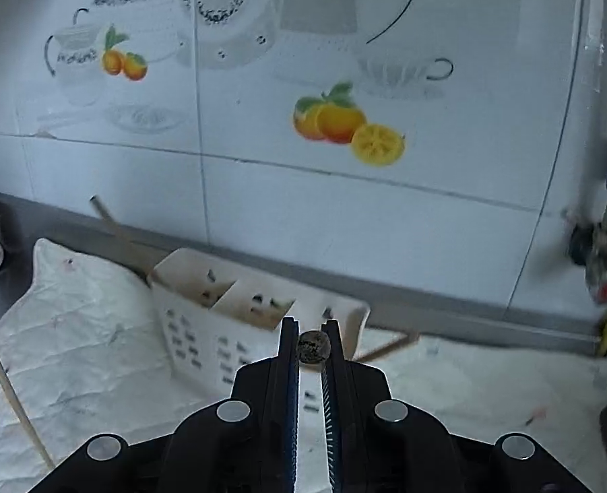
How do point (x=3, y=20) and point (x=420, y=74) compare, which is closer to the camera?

point (x=420, y=74)

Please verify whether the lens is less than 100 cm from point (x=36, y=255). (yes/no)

yes

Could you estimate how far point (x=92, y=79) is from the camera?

40.0 cm

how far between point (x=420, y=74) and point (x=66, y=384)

48.5 cm

